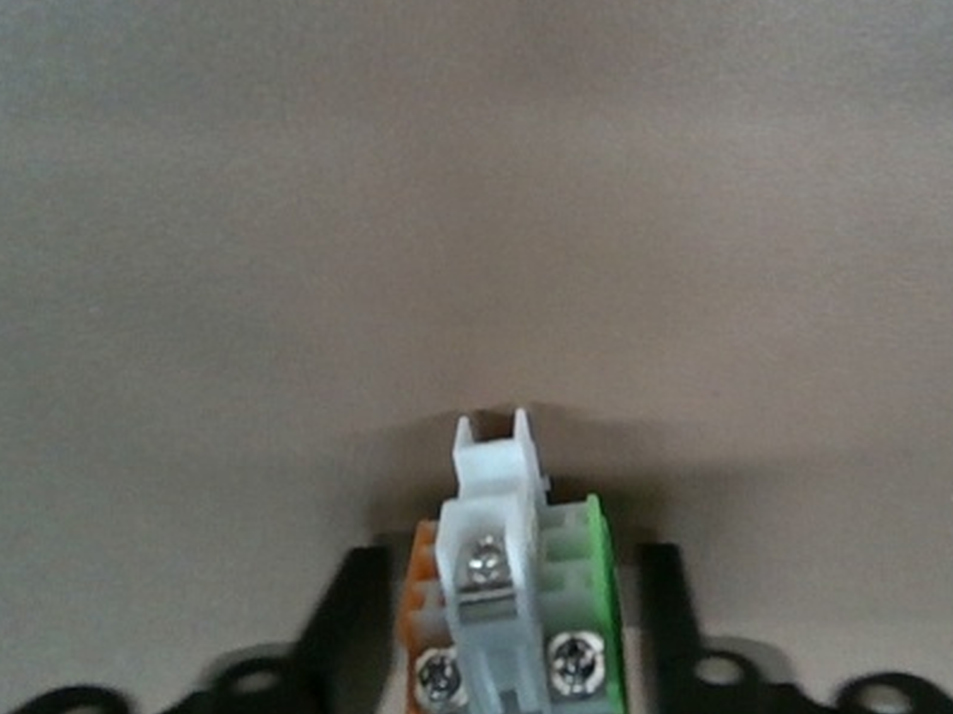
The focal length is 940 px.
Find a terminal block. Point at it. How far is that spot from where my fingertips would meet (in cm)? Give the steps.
Where the fingertips would meet: pixel (514, 598), depth: about 16.4 cm
Terminal block: pixel (508, 607), depth: about 11.7 cm
Forward = object depth - fingertip depth = 11.7 - 16.4 = -4.7 cm
Right of the fingertips: about 0.2 cm
Down from the fingertips: about -1.7 cm
Straight-line distance = sqrt(forward^2 + right^2 + down^2) = sqrt((-4.7)^2 + 0.2^2 + (-1.7)^2) = 5.0 cm
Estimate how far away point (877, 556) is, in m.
0.156
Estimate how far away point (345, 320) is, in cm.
13.7
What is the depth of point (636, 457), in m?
0.147
